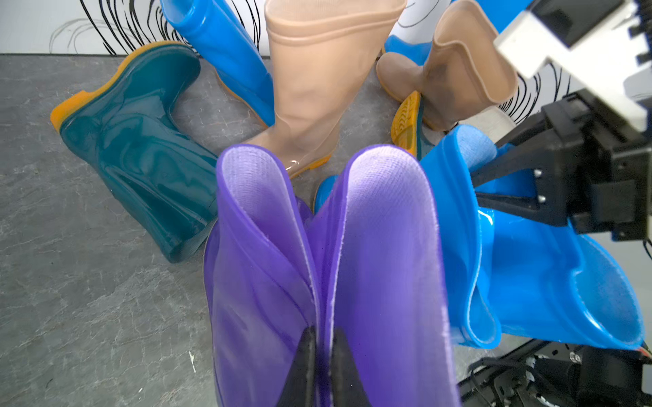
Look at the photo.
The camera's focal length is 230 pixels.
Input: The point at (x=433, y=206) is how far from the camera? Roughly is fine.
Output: 11 cm.
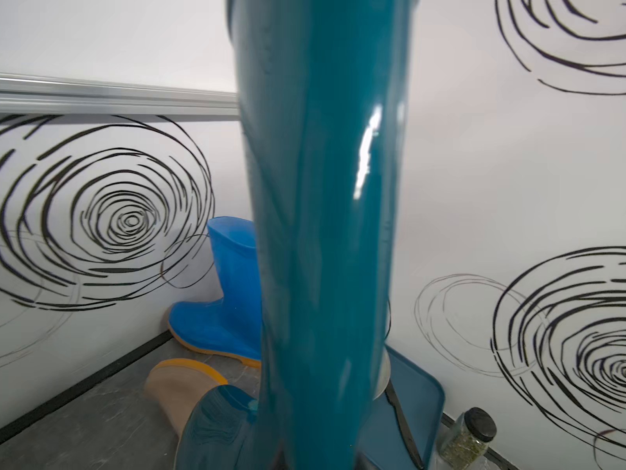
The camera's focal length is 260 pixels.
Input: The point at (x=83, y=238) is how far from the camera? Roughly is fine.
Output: 39 cm.
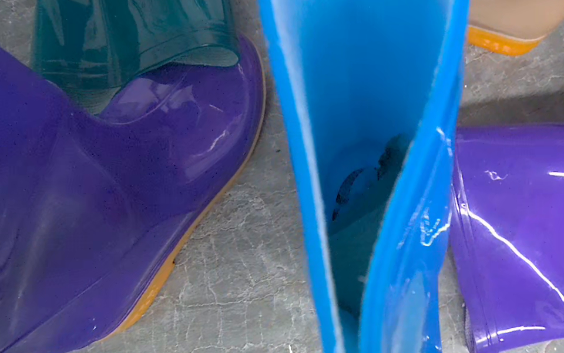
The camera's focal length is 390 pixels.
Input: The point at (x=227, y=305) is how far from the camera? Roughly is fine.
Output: 33 cm.
